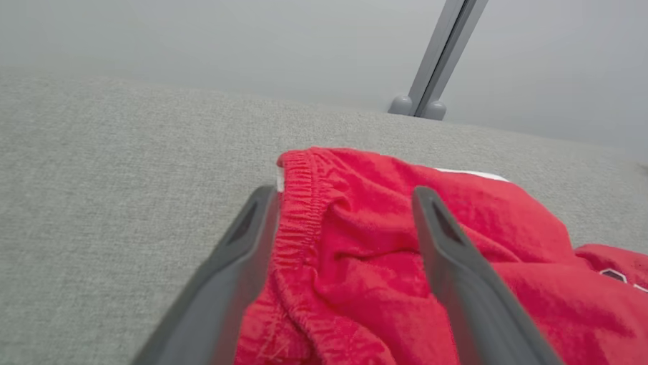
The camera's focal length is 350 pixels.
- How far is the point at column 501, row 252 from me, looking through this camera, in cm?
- 16.0 centimetres
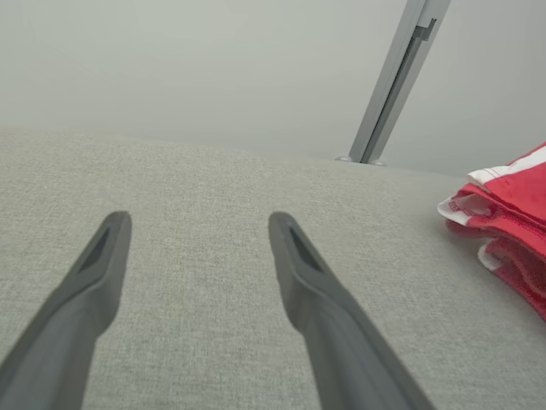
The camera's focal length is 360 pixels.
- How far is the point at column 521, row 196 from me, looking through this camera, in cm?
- 28.5 centimetres
